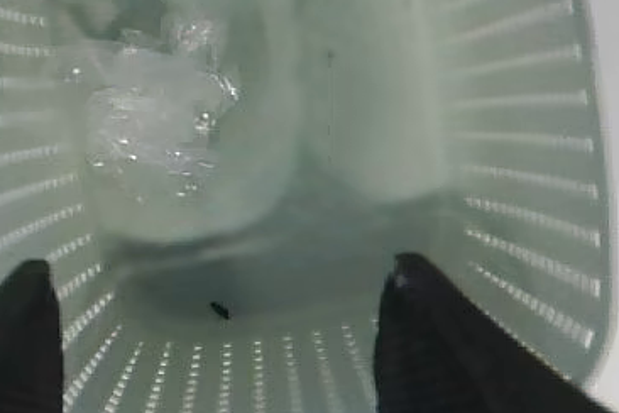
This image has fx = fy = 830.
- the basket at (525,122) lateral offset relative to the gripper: 8.8 centimeters right
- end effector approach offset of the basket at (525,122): 10.7 centimeters
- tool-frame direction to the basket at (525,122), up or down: down
